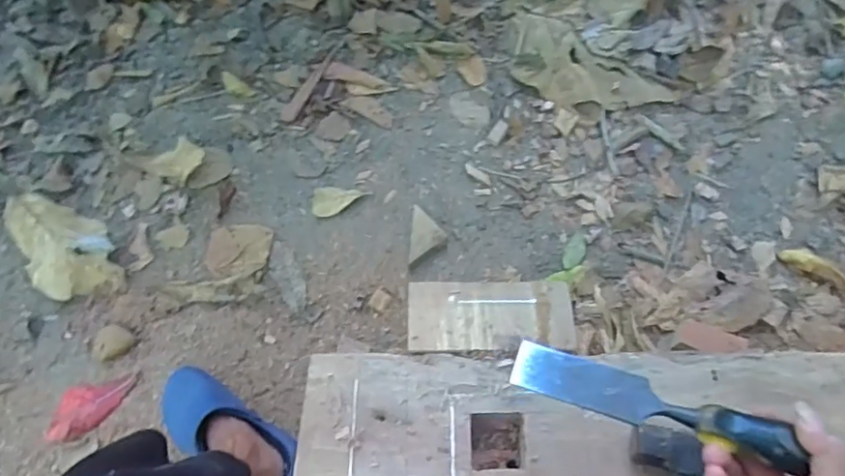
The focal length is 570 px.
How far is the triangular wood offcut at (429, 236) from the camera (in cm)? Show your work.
Opposite edges: (417, 205), (410, 268)
Real size ≈ 11.8 cm
Size in the image = √((417 − 410)² + (268 − 205)²) = 63 px
Distance from the camera = focal length × real size ÷ size in the image = 570 × 11.8 ÷ 63 = 106.8 cm
